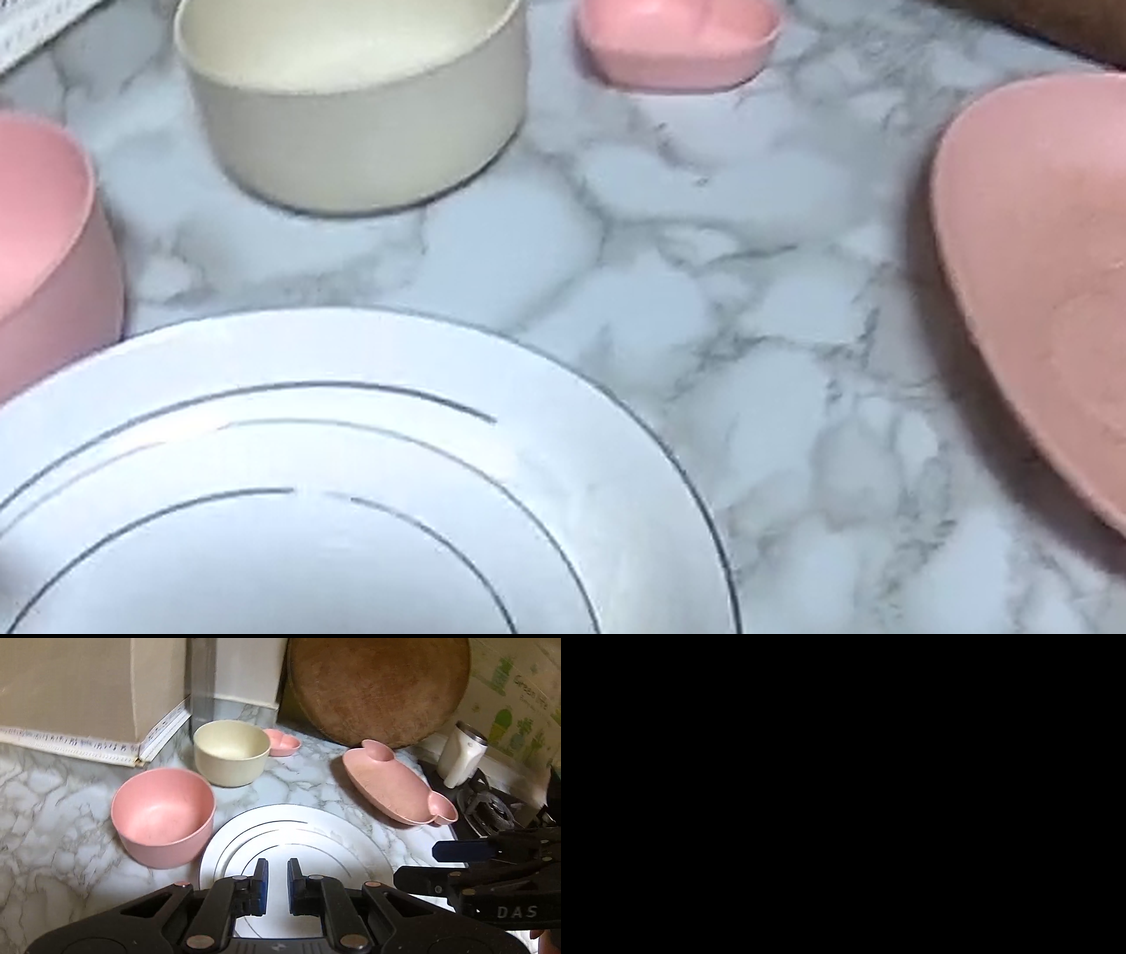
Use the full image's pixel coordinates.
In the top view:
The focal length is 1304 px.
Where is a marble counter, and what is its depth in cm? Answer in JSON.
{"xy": [812, 317], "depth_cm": 36.2}
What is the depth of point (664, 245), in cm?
39.0
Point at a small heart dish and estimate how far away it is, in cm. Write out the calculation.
Position in the image: (673, 24)
Edge pixels: (575, 22), (781, 22)
Apparent span = 781 - 575 = 206 px
Actual span ≈ 7.4 cm
Distance = focal length * actual span / apparent span = 1304 * 7.4 / 206 = 46.8 cm
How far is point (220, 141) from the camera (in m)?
0.40
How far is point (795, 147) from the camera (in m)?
0.42
